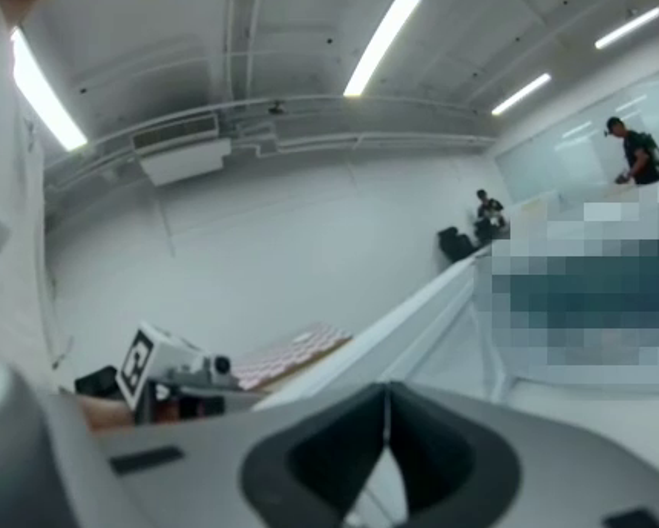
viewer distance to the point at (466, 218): 3978 mm.
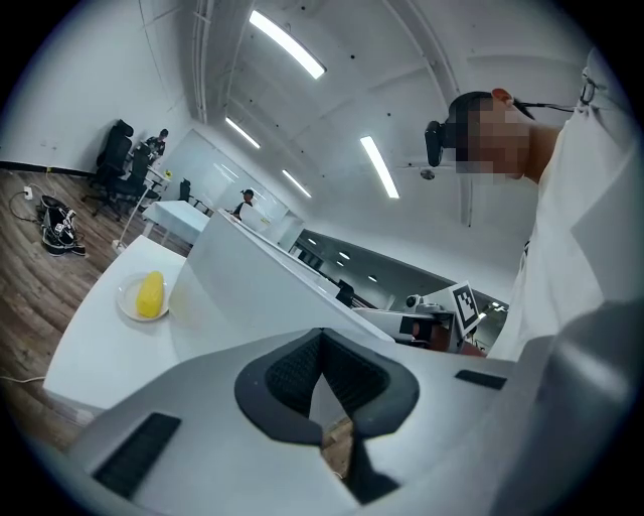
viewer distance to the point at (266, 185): 5097 mm.
